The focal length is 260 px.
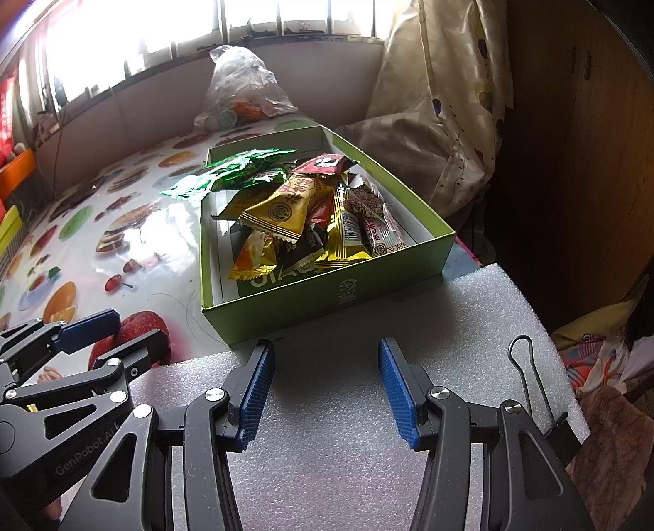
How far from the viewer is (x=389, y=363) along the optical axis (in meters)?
0.097

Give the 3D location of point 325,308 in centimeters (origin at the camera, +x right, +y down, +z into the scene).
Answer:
(-0.1, 2.3, 13.7)

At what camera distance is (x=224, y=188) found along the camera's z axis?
17.3cm

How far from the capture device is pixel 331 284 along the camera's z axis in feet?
0.413

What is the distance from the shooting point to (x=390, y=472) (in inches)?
3.22

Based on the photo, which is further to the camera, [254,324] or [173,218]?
[173,218]

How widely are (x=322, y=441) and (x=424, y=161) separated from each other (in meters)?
0.595

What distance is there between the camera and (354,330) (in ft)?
0.439

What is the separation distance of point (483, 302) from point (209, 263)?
0.173 m

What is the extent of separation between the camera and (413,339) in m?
0.127

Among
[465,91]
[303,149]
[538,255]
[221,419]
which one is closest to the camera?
[221,419]

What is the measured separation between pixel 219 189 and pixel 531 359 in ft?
0.769

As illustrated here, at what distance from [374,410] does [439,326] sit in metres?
0.059

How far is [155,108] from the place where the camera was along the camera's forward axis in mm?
458

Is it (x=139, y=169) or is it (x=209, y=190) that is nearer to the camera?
(x=209, y=190)

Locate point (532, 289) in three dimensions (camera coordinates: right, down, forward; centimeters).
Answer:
(63.8, 6.4, 60.3)

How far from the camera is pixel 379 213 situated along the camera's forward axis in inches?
6.66

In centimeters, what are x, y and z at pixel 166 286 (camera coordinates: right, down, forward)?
(-12.1, 1.4, 16.6)

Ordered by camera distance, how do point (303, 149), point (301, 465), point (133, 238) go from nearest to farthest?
point (301, 465) → point (133, 238) → point (303, 149)

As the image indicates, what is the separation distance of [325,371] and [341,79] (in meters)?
0.742

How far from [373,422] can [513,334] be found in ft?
0.323

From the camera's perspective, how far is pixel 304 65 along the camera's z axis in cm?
53.0

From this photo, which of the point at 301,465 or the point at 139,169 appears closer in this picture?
the point at 301,465
